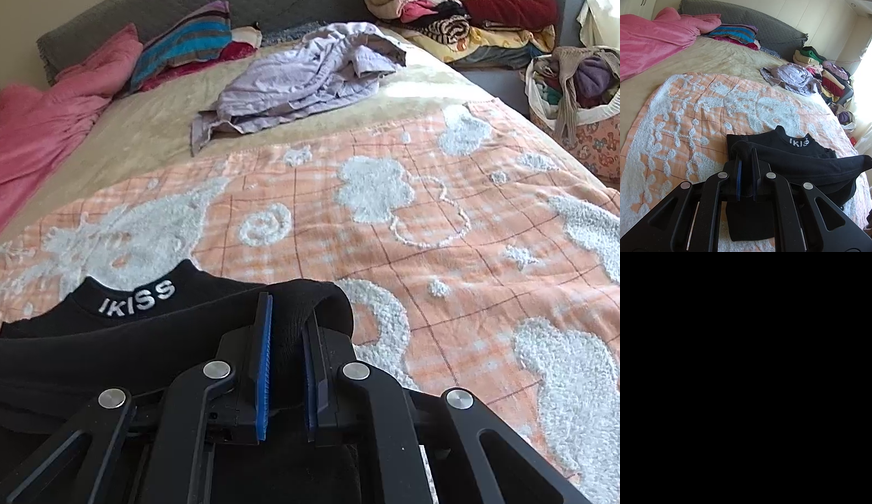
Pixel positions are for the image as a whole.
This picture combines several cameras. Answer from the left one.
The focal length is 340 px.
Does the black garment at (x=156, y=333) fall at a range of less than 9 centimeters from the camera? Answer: No.
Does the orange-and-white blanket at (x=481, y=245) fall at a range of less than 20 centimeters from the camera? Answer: No.
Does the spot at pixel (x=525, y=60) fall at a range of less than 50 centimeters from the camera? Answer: No.
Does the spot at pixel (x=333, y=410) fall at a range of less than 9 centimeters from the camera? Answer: Yes.
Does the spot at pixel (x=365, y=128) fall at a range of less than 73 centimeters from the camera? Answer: Yes.
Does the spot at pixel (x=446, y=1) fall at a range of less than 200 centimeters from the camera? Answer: Yes.
